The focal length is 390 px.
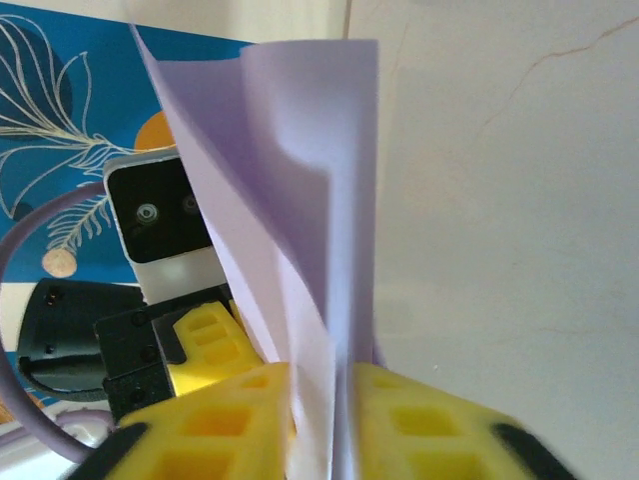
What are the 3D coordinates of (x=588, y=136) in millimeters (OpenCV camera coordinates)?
(148, -57, 212)

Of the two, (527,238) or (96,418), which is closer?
(527,238)

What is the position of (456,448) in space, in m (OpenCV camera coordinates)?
(0.021, 0.031, 0.058)

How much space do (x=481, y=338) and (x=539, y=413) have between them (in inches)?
2.50

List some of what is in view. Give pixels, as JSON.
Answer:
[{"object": "sheet", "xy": [300, 150]}]

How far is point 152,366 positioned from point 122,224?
6.0 cm

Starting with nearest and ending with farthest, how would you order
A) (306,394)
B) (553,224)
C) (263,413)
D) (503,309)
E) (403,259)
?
(263,413) → (306,394) → (553,224) → (503,309) → (403,259)

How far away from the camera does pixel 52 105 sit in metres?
0.58

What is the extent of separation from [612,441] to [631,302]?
2.80 inches

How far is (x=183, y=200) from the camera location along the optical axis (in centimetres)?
16.6

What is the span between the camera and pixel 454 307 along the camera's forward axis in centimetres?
32.4

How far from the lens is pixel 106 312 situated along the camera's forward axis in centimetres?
22.0

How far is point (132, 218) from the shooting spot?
0.16m

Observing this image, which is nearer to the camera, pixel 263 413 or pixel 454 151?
pixel 263 413

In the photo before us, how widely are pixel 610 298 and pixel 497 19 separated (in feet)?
0.69

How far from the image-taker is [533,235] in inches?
9.72

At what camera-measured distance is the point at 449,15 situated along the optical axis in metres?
0.34

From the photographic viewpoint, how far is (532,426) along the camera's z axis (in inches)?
9.54
